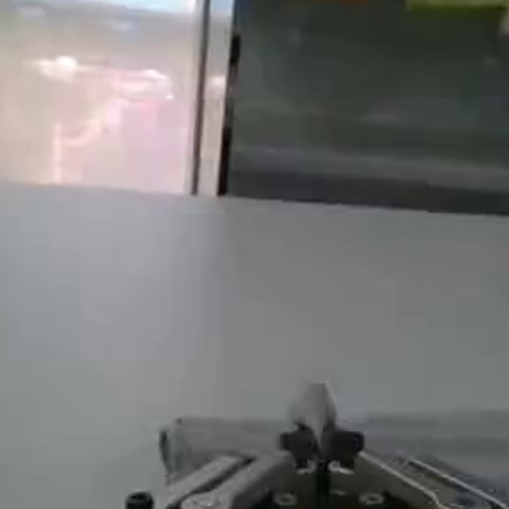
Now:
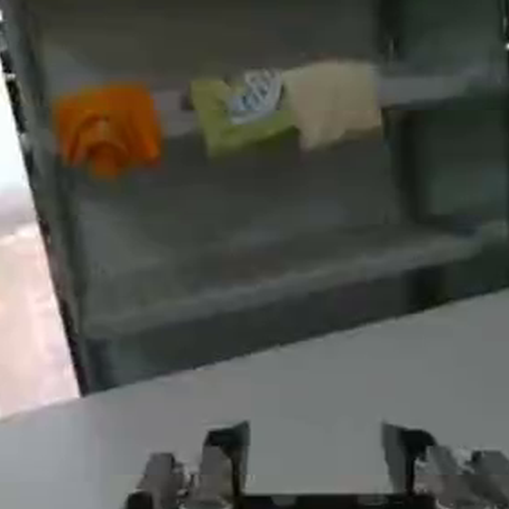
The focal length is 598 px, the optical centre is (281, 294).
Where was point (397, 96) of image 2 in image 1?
out of view
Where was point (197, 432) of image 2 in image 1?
[461, 264]
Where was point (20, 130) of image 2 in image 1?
out of view
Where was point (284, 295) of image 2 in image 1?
[425, 181]
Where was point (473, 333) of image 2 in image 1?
out of view
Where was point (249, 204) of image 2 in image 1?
[394, 82]
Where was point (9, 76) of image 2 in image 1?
out of view
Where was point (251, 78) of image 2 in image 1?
out of view
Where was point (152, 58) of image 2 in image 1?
out of view
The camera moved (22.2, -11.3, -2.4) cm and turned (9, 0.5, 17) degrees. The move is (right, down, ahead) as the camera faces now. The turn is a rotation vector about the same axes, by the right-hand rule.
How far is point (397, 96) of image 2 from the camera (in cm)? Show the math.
Match in image 1: out of view, so can't triangulate
Depth ~ 129.2 cm
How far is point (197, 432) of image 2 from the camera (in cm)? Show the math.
Match in image 1: (461, 264)
Lens distortion: small
Corrected for the turn = (461, 264) rotated by (-9, -0.5, -17) degrees = (452, 306)
Shift in x = 452 - 197 = 255 px
Pixels from centre = 452 - 281 = 171 px
Depth = (focal length * move right - pixels from centre * move ahead) / shift = (598 * 22.2 - 171 * (-2.4)) / 255 = (13275.6 - (-410.4)) / 255 = 13686 / 255 = 53.7 cm
